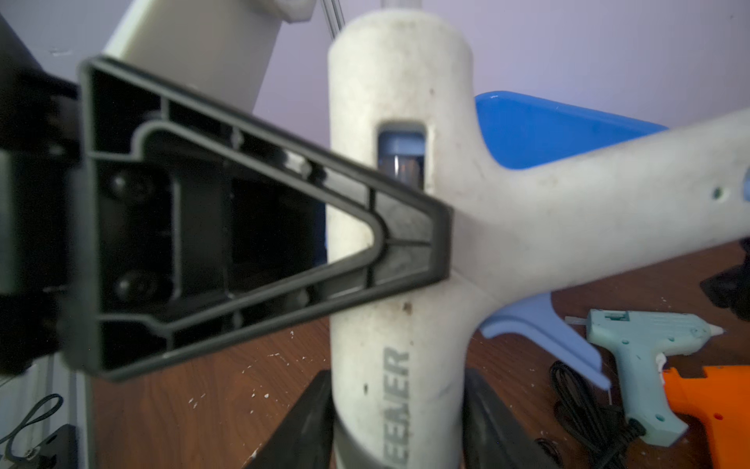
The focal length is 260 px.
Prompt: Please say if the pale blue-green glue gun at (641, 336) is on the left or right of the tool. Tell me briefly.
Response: The pale blue-green glue gun at (641, 336) is positioned to the gripper's right.

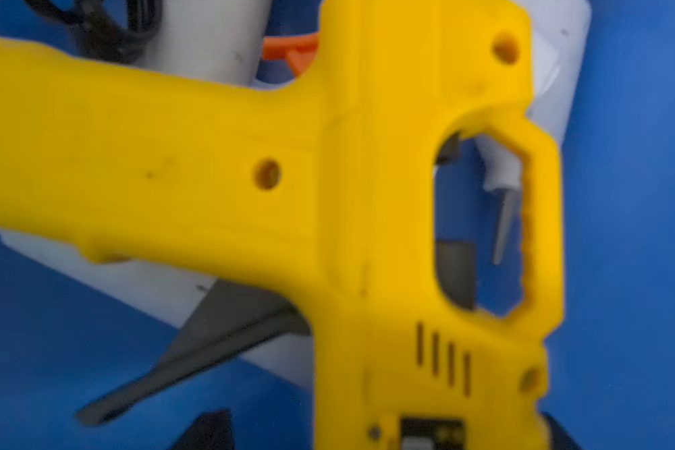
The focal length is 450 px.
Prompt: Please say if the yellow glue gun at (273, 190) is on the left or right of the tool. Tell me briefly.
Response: The yellow glue gun at (273, 190) is positioned to the gripper's left.

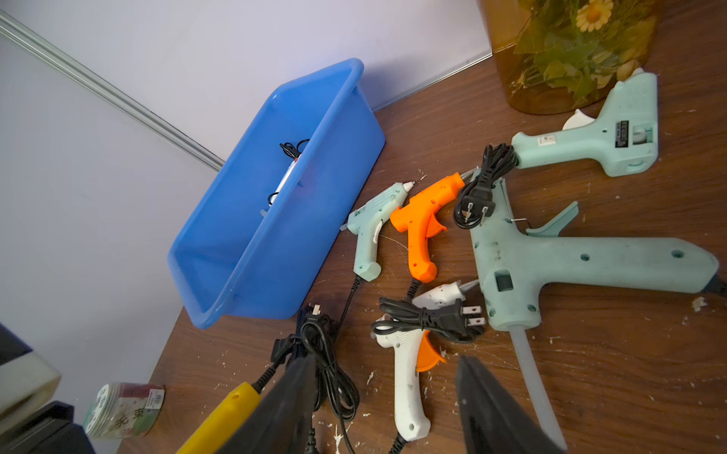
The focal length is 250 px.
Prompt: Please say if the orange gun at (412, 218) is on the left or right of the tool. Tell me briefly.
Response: The orange gun at (412, 218) is positioned to the gripper's right.

